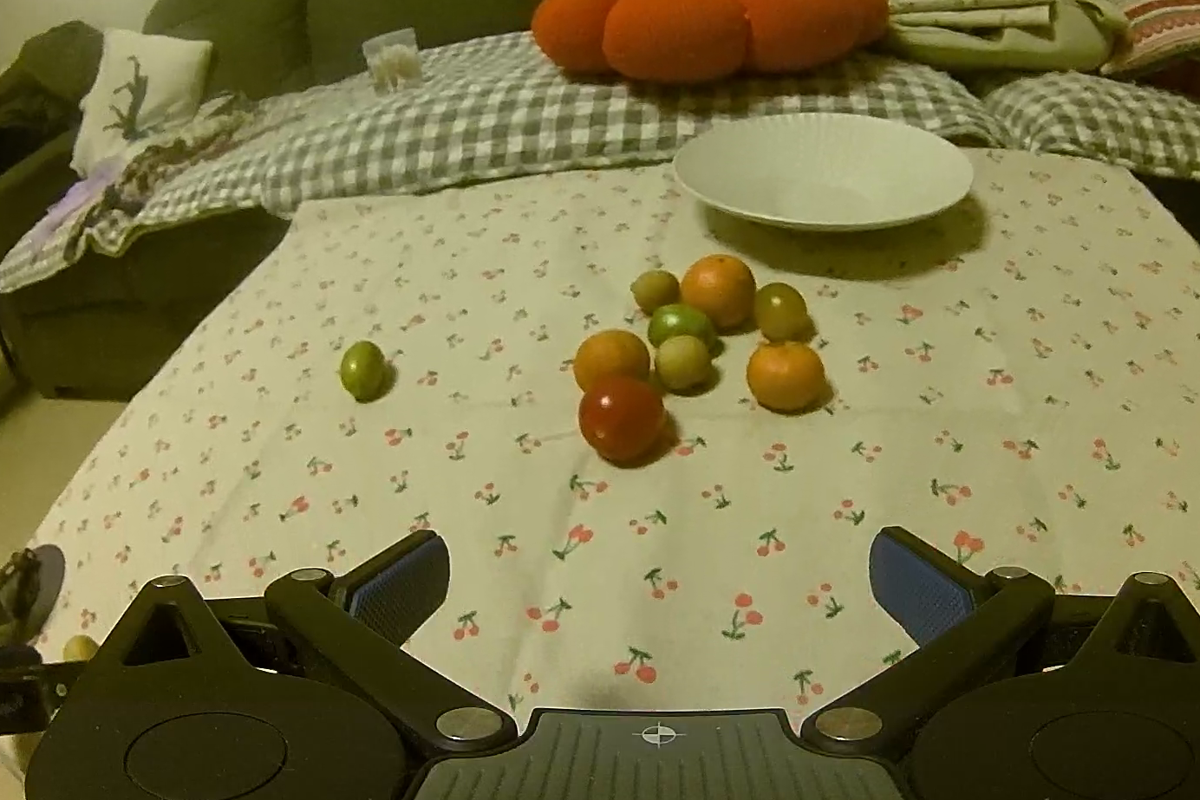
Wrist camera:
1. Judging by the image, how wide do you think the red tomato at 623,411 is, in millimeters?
37 mm
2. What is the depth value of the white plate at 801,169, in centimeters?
49.3 cm
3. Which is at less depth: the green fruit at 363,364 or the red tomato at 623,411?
the red tomato
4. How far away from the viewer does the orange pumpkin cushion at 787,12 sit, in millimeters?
494 mm
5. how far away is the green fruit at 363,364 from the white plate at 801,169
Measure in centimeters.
35.7 cm
